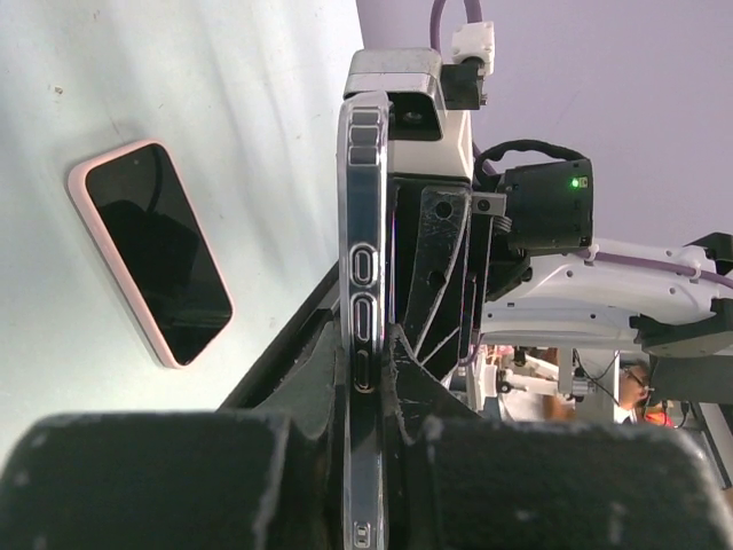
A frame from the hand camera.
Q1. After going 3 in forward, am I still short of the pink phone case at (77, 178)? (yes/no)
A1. yes

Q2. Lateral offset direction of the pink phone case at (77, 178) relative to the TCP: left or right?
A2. I'd say left.

